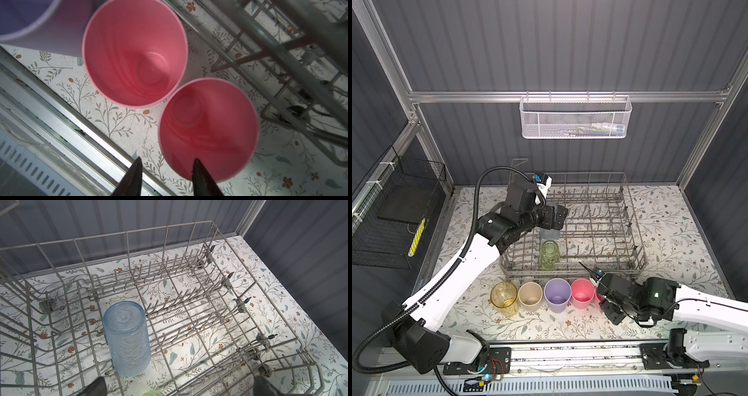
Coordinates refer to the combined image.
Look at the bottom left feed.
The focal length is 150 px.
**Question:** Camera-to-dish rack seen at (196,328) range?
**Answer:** About 17.8 inches.

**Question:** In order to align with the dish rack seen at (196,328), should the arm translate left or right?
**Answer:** Right.

